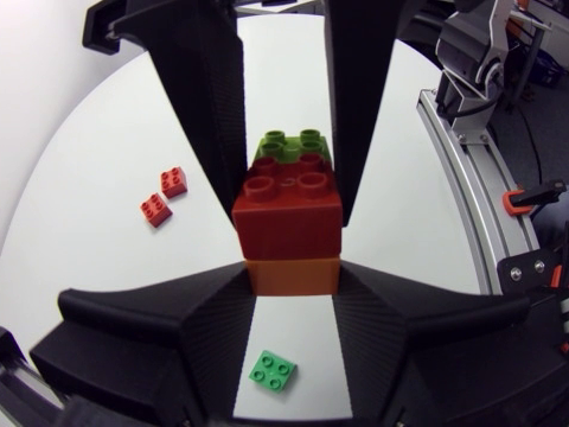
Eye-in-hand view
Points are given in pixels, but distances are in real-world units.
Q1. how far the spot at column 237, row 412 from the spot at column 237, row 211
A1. 9.3 in

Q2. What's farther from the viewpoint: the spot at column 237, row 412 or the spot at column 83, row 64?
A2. the spot at column 83, row 64

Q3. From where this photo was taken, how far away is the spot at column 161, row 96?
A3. 19.1 in

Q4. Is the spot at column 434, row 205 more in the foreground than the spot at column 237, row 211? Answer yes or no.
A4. no

